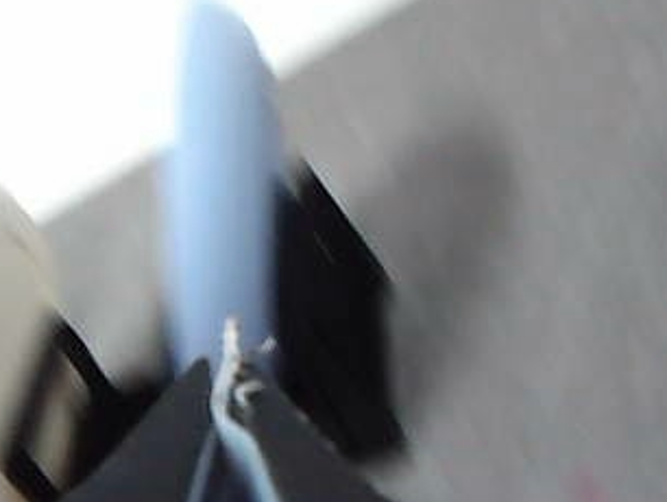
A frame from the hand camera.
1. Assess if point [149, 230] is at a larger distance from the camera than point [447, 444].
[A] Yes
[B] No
A
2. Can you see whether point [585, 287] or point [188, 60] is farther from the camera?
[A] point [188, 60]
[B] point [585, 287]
B
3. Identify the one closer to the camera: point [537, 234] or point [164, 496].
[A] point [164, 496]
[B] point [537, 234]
A
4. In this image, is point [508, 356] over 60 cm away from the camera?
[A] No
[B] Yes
A
